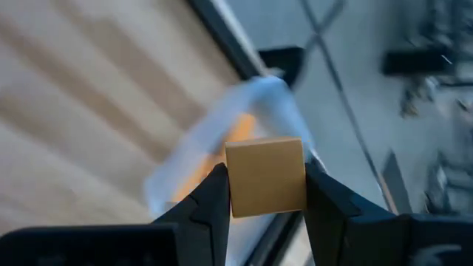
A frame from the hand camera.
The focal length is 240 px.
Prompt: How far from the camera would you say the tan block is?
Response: Its depth is about 3.6 inches.

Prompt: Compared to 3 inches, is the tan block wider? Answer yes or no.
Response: no

